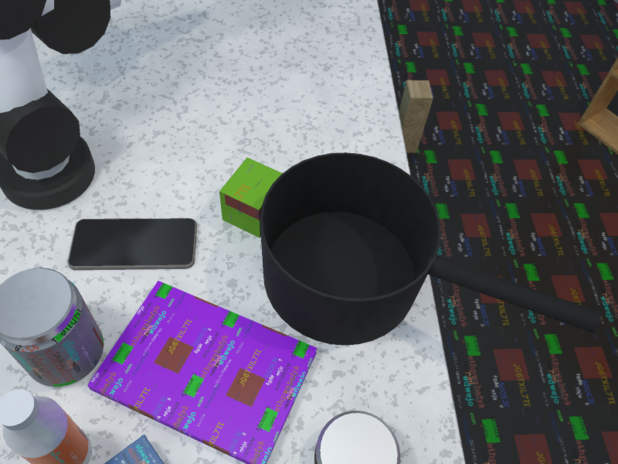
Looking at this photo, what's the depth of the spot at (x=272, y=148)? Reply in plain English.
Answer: Its depth is about 85.3 cm.
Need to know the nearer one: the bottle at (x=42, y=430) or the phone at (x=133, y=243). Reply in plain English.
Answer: Looks like the bottle.
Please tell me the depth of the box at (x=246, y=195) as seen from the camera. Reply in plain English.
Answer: About 72.3 cm from the camera.
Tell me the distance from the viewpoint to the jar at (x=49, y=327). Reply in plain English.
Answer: Roughly 54.8 cm.
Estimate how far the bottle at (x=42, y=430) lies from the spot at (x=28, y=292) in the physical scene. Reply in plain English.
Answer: 13.9 cm
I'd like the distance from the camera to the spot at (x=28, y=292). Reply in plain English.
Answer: I'd say 56.7 cm.
